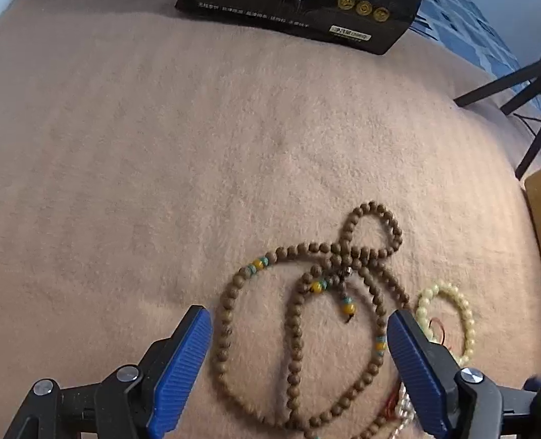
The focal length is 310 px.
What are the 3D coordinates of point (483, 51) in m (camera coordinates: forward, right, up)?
(0.483, 0.450, 0.376)

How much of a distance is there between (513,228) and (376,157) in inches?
6.74

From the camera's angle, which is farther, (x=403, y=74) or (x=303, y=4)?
(x=403, y=74)

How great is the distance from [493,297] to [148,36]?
37.0cm

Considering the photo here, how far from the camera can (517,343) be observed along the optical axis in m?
0.186

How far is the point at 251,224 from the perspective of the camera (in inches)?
7.00

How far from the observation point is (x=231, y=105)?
0.212 meters

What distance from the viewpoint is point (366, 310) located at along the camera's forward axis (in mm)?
172

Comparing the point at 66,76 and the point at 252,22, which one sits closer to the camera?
the point at 66,76

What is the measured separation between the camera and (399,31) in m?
0.268

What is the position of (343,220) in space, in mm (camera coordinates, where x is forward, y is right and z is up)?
(194, 46, 0)

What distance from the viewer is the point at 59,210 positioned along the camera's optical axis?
5.99 inches

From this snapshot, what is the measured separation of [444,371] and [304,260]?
11.2 centimetres

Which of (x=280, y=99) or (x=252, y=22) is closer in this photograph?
(x=280, y=99)

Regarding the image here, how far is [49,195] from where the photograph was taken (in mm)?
153

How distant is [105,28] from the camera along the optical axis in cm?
22.1

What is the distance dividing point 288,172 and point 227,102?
0.233 ft

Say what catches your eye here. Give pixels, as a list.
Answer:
- wooden bead necklace [320, 318]
